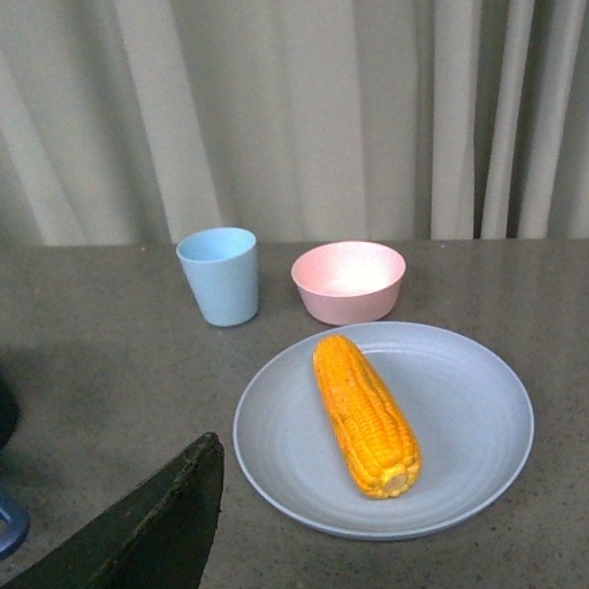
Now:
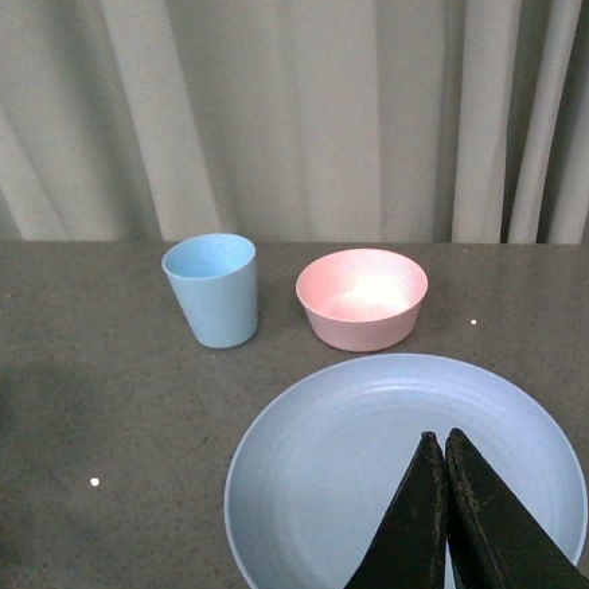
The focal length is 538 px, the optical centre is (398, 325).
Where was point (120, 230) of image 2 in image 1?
[134, 235]
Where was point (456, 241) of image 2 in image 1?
[434, 238]
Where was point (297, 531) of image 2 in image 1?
[294, 458]
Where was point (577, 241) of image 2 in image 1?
[542, 235]
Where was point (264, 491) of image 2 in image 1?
[266, 428]
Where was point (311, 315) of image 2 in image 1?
[304, 293]
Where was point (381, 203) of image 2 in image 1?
[366, 204]
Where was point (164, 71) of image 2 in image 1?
[175, 92]
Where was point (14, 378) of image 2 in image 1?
[47, 354]
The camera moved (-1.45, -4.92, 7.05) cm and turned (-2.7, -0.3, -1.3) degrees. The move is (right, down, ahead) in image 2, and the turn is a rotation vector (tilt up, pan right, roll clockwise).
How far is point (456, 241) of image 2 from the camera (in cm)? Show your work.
In image 1: (434, 238)
Lens distortion: small
Without the rotation = (434, 238) rotated by (2.7, 0.3, 1.3) degrees = (439, 213)
Disparity in y = 213 - 241 = -28 px
Pixels from centre = 213 - 325 = -112 px
Depth = (focal length * move down - pixels from centre * move ahead) / disparity = (538 * (-4.92) - (-112) * 7.05) / (-28) = (-2646.96 - (-789.6)) / (-28) = -1857.36 / (-28) = 66.3 cm
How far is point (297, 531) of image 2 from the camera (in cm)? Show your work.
In image 1: (294, 458)
Lens distortion: small
Without the rotation = (294, 458) rotated by (2.7, 0.3, 1.3) degrees = (295, 429)
Disparity in y = 429 - 531 = -102 px
Pixels from centre = 429 - 325 = 104 px
Depth = (focal length * move down - pixels from centre * move ahead) / disparity = (538 * (-4.92) - 104 * 7.05) / (-102) = (-2646.96 - 733.2) / (-102) = -3380.16 / (-102) = 33.1 cm
